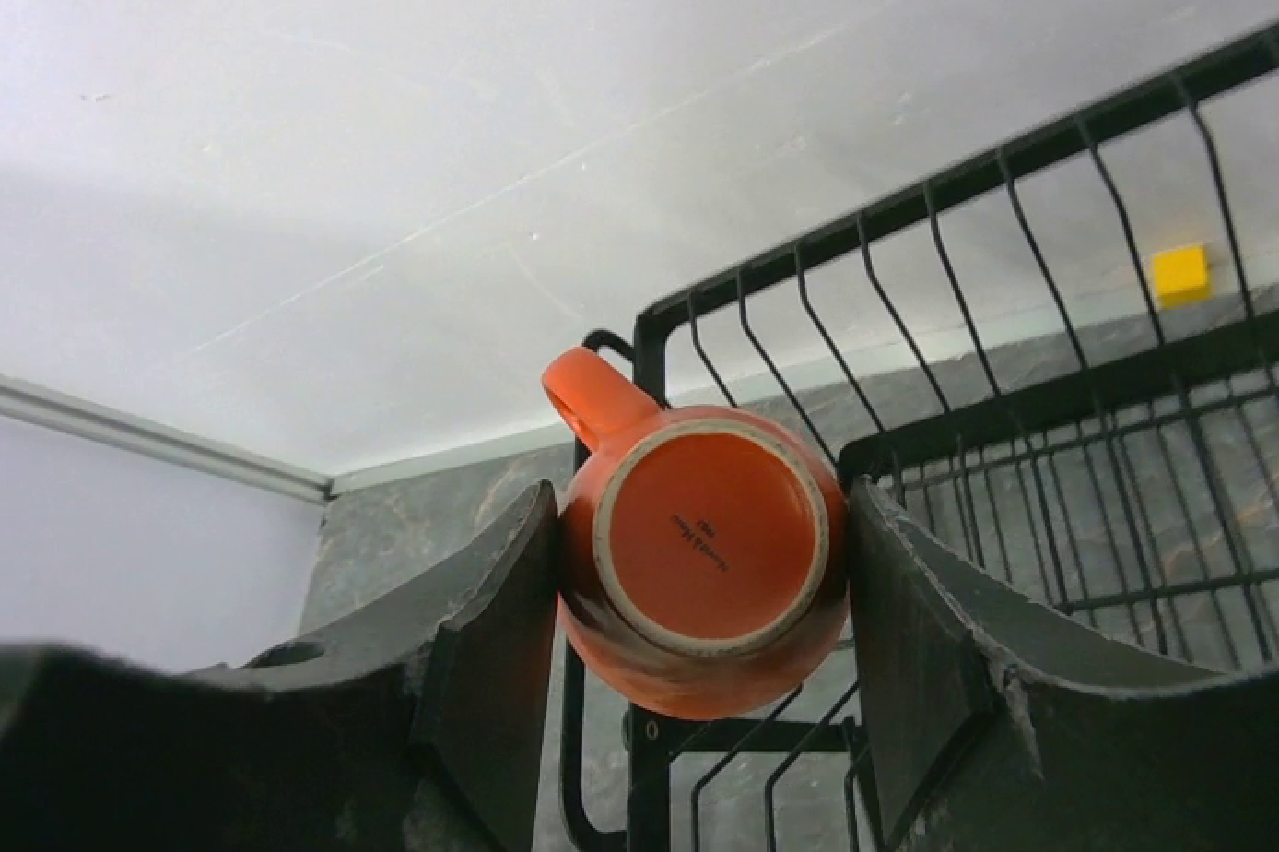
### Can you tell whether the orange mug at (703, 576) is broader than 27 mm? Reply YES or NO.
YES

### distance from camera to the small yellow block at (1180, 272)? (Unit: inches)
17.1 in from the camera.

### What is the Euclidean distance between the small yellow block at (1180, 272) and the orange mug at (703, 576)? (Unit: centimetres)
Straight line: 41.4 cm.

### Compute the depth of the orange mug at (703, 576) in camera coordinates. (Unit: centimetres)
12.4 cm.

